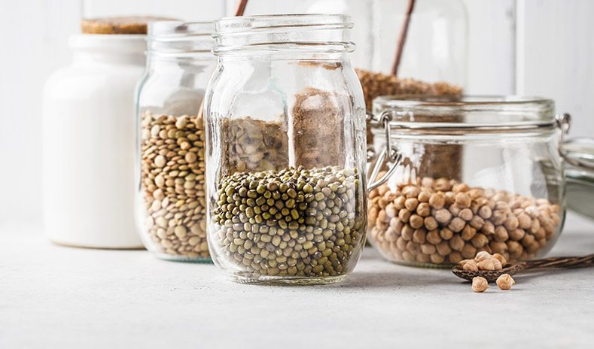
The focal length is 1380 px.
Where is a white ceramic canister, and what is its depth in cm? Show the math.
Location: (92, 144)
Edges: (85, 246), (100, 35)
Apparent size = √((100 - 85)² + (246 - 35)²) = 212 px
True size ≈ 12.8 cm
Depth = focal length × true size / apparent size = 1380 × 12.8 / 212 = 83.3 cm
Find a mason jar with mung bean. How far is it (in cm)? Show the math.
Location: (285, 150)
Edges: (283, 16), (287, 283)
Apparent size = √((287 - 283)² + (283 - 16)²) = 267 px
True size ≈ 13.8 cm
Depth = focal length × true size / apparent size = 1380 × 13.8 / 267 = 71.3 cm
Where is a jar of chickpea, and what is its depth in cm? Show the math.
Location: (470, 194)
Edges: (369, 188), (562, 168)
Apparent size = √((562 - 369)² + (188 - 168)²) = 194 px
True size ≈ 10.7 cm
Depth = focal length × true size / apparent size = 1380 × 10.7 / 194 = 76.1 cm
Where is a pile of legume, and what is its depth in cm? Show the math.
Location: (458, 222)
Edges: (367, 220), (558, 225)
Apparent size = √((558 - 367)² + (225 - 220)²) = 191 px
True size ≈ 10.5 cm
Depth = focal length × true size / apparent size = 1380 × 10.5 / 191 = 75.9 cm
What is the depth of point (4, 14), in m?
0.98
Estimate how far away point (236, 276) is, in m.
0.72
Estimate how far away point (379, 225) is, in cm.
76.8
